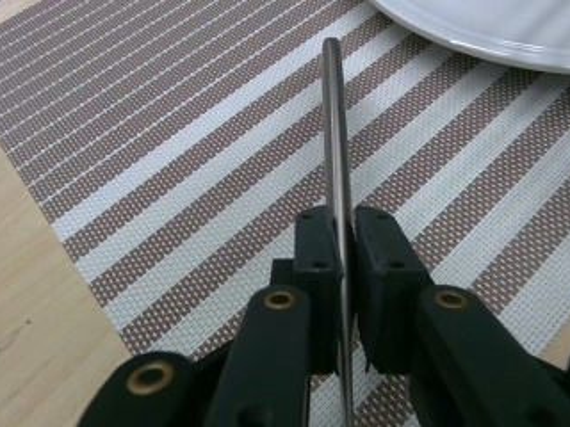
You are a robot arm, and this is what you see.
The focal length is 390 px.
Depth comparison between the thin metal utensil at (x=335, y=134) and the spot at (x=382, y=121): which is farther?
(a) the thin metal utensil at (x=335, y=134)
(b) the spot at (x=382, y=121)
b

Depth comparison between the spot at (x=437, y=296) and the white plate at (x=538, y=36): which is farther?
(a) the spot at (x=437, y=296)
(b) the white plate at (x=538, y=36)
b

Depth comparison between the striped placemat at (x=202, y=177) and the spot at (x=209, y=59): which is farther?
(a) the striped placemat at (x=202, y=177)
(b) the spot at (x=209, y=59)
b

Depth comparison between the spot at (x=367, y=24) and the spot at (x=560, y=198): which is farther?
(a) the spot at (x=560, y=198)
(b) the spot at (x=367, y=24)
b

